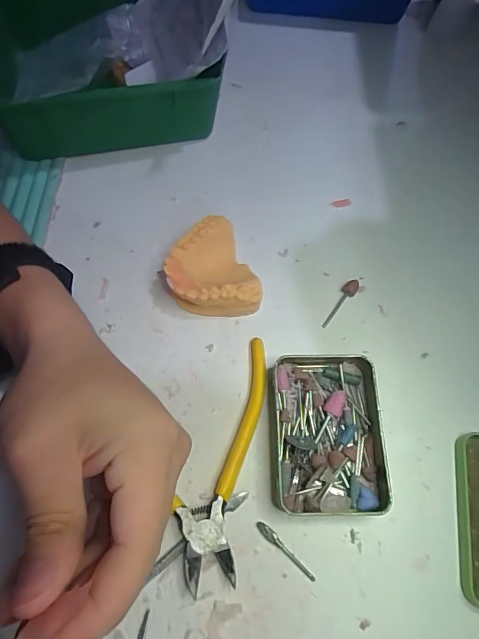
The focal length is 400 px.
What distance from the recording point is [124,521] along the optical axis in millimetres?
148

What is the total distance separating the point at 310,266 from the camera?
1.037 feet

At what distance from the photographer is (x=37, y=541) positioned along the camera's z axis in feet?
0.496

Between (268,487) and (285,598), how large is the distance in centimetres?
6.0

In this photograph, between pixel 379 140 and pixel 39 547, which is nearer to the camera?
pixel 39 547

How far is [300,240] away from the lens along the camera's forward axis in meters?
0.321

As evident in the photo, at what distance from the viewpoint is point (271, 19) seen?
0.422m

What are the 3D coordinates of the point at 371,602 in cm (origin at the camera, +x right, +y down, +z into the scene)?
(7.7, 16.4, 23.4)

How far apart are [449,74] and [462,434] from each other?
0.352m

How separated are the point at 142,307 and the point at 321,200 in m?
0.171

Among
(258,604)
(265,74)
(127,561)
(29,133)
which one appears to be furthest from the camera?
(265,74)

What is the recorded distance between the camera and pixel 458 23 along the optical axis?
42.0 cm

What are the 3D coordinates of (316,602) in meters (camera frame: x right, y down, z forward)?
(0.044, 0.164, 0.233)

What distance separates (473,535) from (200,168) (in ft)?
1.092

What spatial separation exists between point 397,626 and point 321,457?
0.329ft

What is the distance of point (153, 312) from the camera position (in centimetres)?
29.6

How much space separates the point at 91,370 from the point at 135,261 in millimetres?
151

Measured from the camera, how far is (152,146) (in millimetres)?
352

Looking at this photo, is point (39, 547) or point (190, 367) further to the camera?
point (190, 367)

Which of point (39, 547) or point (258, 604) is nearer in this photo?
point (39, 547)

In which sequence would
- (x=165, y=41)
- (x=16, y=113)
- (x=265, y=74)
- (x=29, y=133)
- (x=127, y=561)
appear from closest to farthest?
(x=127, y=561) < (x=16, y=113) < (x=29, y=133) < (x=165, y=41) < (x=265, y=74)

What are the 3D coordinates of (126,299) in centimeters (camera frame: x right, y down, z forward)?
(-8.4, -1.5, 29.9)

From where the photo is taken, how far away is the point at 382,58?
0.412 meters
